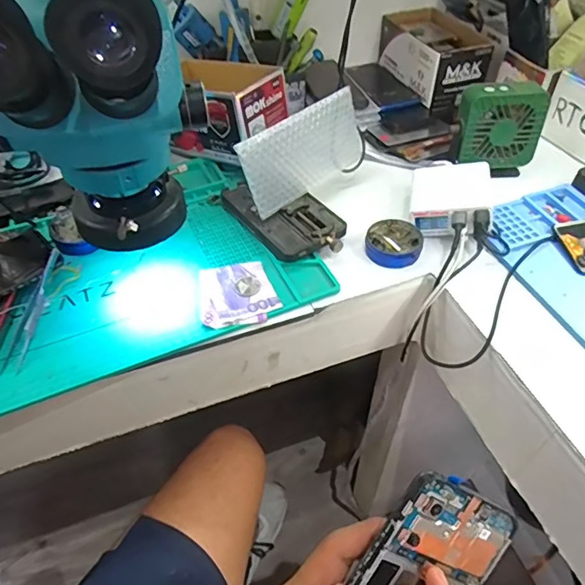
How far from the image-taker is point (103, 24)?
0.234m

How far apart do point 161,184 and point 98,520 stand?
93.9 centimetres

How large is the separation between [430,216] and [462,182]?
0.267ft

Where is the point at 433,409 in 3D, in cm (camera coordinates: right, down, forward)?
(21.4, 17.7, 72.7)

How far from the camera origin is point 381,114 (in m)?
0.737

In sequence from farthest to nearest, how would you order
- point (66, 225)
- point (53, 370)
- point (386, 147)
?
point (386, 147)
point (66, 225)
point (53, 370)

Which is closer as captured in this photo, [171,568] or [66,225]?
[171,568]

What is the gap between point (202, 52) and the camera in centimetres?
69.7

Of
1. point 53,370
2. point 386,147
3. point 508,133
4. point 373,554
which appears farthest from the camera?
point 386,147

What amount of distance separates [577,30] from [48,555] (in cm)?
136.9

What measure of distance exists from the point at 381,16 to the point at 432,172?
393mm

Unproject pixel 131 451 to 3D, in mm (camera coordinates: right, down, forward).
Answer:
(-400, 397, 1195)

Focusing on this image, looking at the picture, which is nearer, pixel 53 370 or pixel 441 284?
pixel 53 370

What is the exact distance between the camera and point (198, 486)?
564 millimetres

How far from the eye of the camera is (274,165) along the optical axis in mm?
529

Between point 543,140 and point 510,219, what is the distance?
210mm

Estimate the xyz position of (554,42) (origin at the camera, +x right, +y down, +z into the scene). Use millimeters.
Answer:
(399, -381, 730)

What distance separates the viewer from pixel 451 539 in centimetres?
25.2

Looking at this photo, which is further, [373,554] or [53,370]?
[53,370]

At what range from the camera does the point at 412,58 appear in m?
0.771

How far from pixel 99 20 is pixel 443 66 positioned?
0.602m

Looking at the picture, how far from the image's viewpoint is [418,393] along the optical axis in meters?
0.675

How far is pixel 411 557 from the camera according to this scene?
24.9cm
